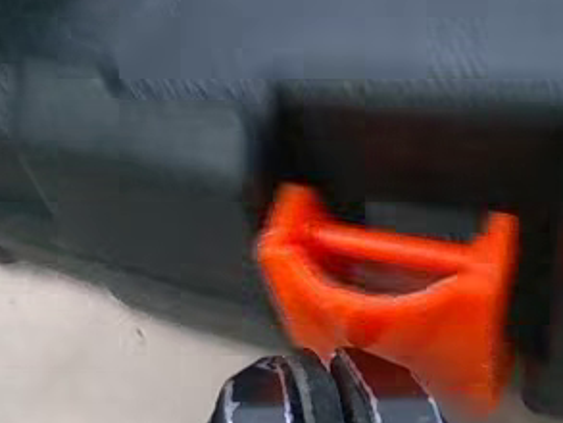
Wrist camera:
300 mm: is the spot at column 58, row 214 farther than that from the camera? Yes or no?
no
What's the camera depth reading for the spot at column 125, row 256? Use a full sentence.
The spot at column 125, row 256 appears at a camera distance of 119 mm.
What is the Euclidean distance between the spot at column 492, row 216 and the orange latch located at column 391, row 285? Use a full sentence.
The Euclidean distance from the spot at column 492, row 216 to the orange latch located at column 391, row 285 measures 15 mm.
